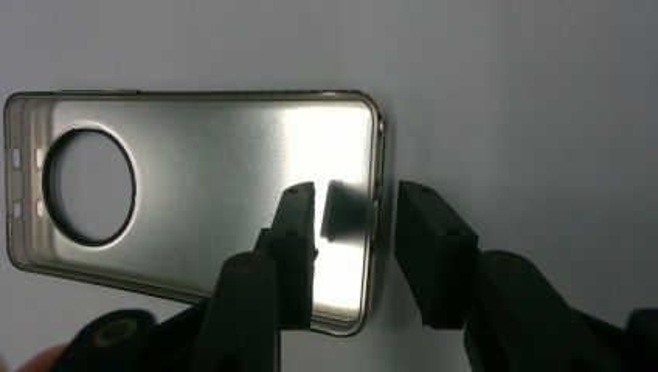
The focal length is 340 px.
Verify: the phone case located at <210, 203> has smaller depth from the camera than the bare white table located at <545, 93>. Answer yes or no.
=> no
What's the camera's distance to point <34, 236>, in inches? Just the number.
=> 6.7
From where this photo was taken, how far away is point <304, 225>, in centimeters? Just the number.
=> 7.7
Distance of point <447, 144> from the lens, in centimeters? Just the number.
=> 10.5
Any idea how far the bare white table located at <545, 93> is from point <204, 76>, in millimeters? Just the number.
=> 119
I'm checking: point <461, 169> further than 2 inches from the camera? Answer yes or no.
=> yes
